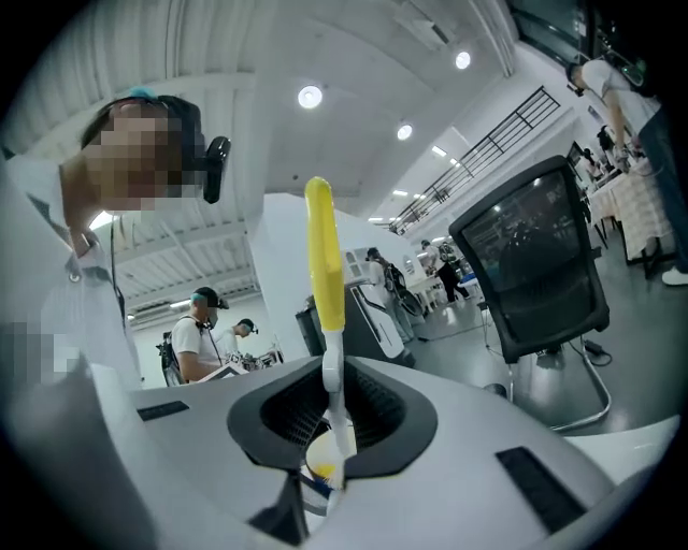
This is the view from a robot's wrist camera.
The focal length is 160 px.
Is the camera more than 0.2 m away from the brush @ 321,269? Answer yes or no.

no

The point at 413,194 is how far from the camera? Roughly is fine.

Estimated at 5.3 m.

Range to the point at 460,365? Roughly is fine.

Depth: 1.1 m.

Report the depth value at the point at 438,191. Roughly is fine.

It's roughly 4.5 m from the lens.

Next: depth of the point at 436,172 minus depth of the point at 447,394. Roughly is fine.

4.2 m.

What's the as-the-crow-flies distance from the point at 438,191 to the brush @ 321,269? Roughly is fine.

Looks like 6.0 m.

